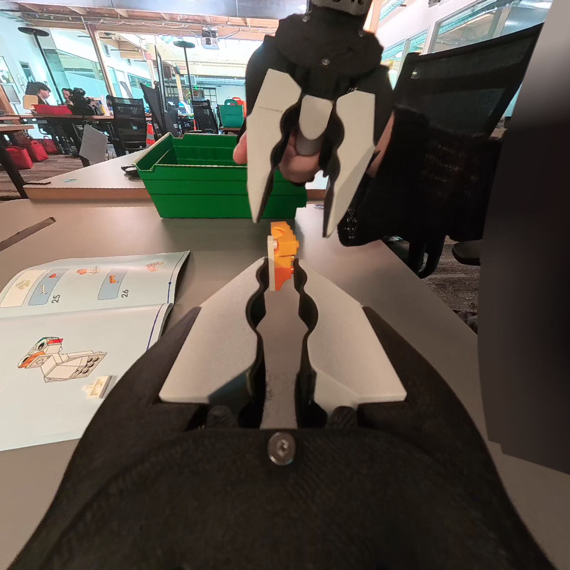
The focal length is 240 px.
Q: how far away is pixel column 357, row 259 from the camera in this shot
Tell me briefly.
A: 354 mm from the camera.
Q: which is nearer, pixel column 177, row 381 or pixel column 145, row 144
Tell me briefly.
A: Pixel column 177, row 381.
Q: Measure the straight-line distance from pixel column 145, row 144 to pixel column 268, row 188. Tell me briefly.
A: roughly 4755 mm
